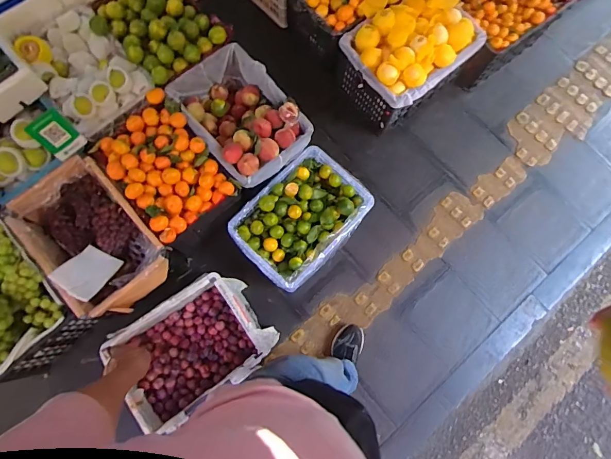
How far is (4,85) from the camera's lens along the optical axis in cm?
123.5

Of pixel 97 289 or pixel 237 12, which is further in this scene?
pixel 237 12

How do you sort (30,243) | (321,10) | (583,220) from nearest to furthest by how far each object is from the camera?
(30,243), (321,10), (583,220)

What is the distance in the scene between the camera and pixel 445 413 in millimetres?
1558

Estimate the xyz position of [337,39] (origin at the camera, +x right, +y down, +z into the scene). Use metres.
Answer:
(0.127, -0.747, 1.511)

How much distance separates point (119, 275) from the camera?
131.3cm

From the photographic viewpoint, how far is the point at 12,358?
113.1 cm

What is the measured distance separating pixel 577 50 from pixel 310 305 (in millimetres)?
1770

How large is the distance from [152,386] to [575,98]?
2169 millimetres

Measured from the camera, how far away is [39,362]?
4.227 ft

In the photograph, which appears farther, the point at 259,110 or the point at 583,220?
the point at 583,220

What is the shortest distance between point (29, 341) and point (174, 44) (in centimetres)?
111.0

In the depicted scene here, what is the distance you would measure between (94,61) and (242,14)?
0.739 meters

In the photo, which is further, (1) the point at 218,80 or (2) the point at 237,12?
(2) the point at 237,12

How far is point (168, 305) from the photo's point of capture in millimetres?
1271

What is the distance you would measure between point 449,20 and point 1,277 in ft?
5.817

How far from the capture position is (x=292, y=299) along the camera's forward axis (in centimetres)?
152.2

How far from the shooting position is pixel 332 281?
1547mm

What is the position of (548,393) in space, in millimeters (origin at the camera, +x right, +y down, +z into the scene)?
(1025, 691, 1618)

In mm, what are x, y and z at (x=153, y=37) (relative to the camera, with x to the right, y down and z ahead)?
(-555, -700, 1402)

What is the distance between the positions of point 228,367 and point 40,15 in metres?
1.408

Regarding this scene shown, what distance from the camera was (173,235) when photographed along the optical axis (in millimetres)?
1282

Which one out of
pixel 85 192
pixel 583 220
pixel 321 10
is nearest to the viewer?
pixel 85 192
